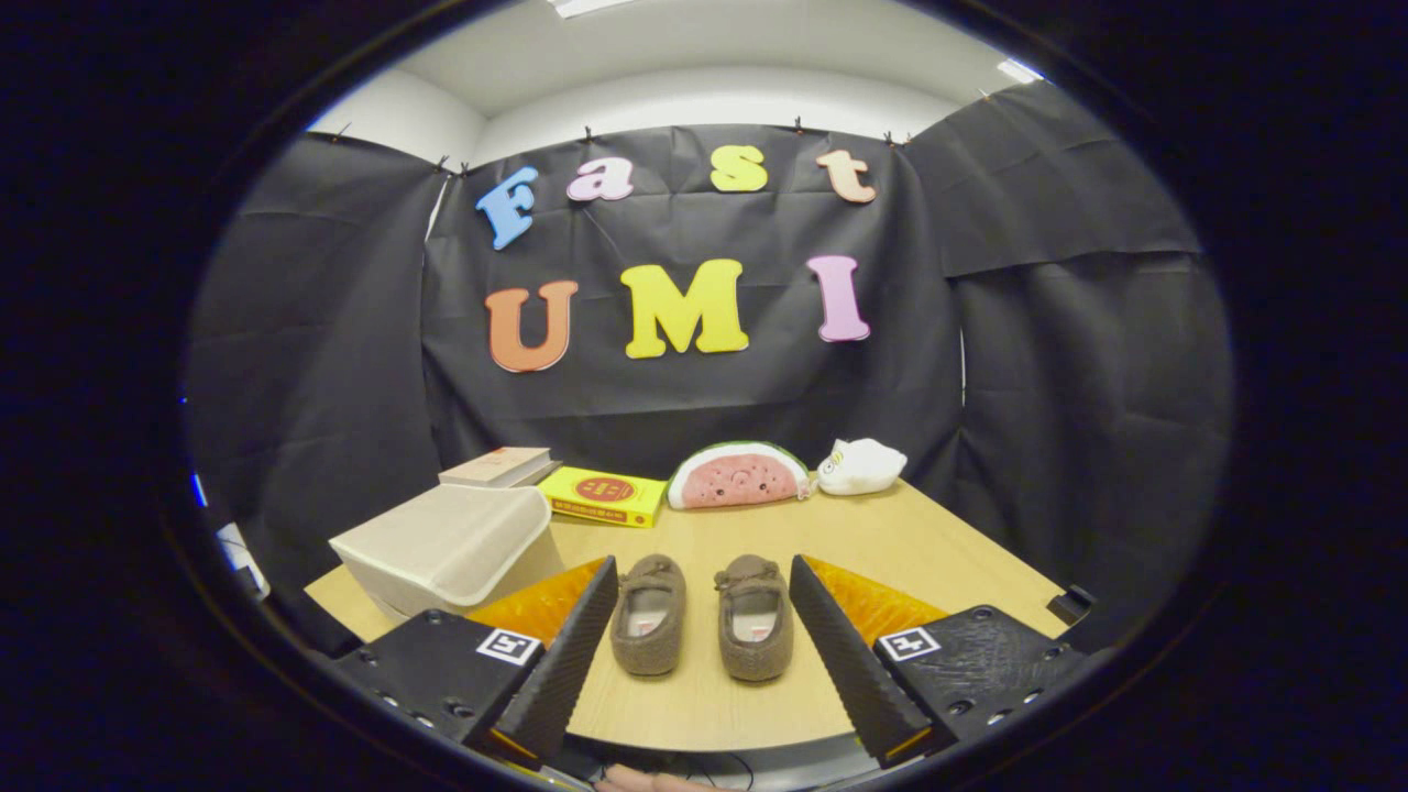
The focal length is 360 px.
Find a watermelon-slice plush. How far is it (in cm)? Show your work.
Pixel: (737, 475)
Opposite edges: (672, 480), (805, 467)
Size in pixels = √((805 − 672)² + (480 − 467)²) = 134 px
Real size ≈ 28.3 cm
Distance = focal length × real size / size in pixels = 360 × 28.3 / 134 = 76.0 cm
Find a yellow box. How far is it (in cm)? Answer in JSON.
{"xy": [604, 496], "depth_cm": 67.9}
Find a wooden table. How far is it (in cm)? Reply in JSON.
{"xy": [946, 539], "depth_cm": 46.2}
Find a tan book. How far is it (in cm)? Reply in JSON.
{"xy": [501, 466], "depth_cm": 68.7}
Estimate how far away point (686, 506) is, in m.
0.717
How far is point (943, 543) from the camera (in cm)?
45.0
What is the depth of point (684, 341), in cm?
100.9
